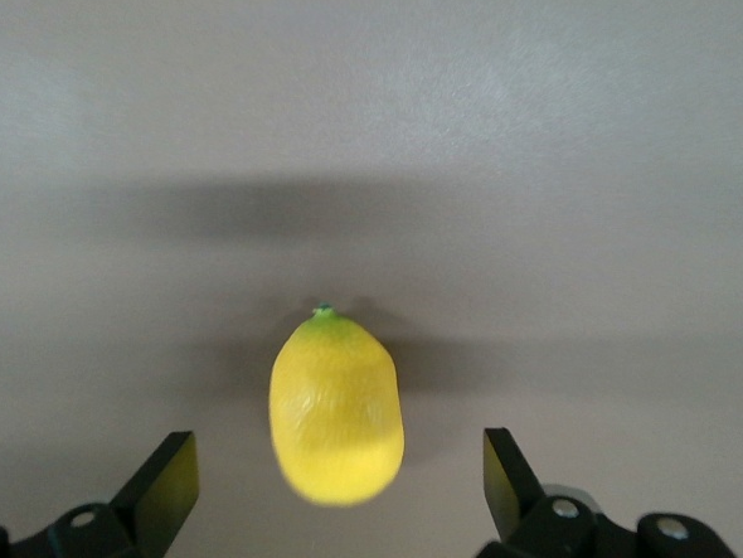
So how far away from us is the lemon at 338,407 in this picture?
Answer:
Estimated at 7.7 inches.
